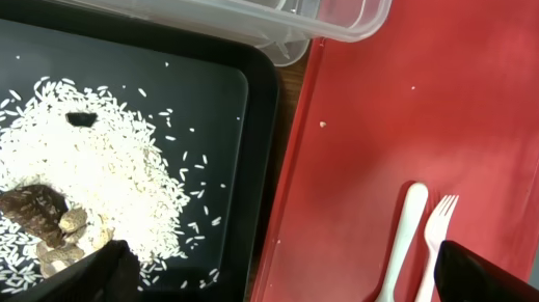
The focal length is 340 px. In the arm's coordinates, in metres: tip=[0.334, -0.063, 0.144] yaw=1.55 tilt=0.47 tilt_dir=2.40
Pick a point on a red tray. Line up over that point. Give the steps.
Red tray: at (442, 98)
Spot straight below the gripper: (216, 164)
Offset right in the image ≈ 0.198 m
Offset up in the image ≈ 0.050 m
Image right, in the arm's axes = (cos(yaw), sin(yaw)) = (cos(1.55), sin(1.55)) = (0.021, 1.000)
Image up, in the arm's axes = (-sin(yaw), cos(yaw)) = (-1.000, 0.021)
Move = offset right · image right + offset up · image up = 0.198 · (0.021, 1.000) + 0.050 · (-1.000, 0.021) = (-0.046, 0.199) m
Target = tip + move = (0.334, -0.063) + (-0.046, 0.199) = (0.288, 0.136) m
Distance to move = √((-0.046)² + 0.199²) = 0.204 m
Lined up before the move (within 0.02 m)? 0.204 ≥ 0.02, so no
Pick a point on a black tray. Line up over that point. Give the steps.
Black tray: at (27, 38)
Spot straight below the gripper: (216, 164)
Offset right in the image ≈ -0.108 m
Offset up in the image ≈ 0.080 m
Image right, in the arm's axes = (cos(yaw), sin(yaw)) = (cos(1.55), sin(1.55)) = (0.021, 1.000)
Image up, in the arm's axes = (-sin(yaw), cos(yaw)) = (-1.000, 0.021)
Move = offset right · image right + offset up · image up = -0.108 · (0.021, 1.000) + 0.080 · (-1.000, 0.021) = (-0.082, -0.106) m
Target = tip + move = (0.334, -0.063) + (-0.082, -0.106) = (0.252, -0.169) m
Distance to move = √((-0.082)² + (-0.106)²) = 0.134 m
Lined up before the move (within 0.02 m)? 0.134 ≥ 0.02, so no
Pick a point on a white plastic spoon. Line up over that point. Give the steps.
White plastic spoon: at (405, 232)
Spot straight below the gripper: (216, 164)
Offset right in the image ≈ 0.163 m
Offset up in the image ≈ -0.069 m
Image right, in the arm's axes = (cos(yaw), sin(yaw)) = (cos(1.55), sin(1.55)) = (0.021, 1.000)
Image up, in the arm's axes = (-sin(yaw), cos(yaw)) = (-1.000, 0.021)
Move = offset right · image right + offset up · image up = 0.163 · (0.021, 1.000) + (-0.069) · (-1.000, 0.021) = (0.072, 0.162) m
Target = tip + move = (0.334, -0.063) + (0.072, 0.162) = (0.406, 0.099) m
Distance to move = √(0.072² + 0.162²) = 0.177 m
Lined up before the move (within 0.02 m)? 0.177 ≥ 0.02, so no
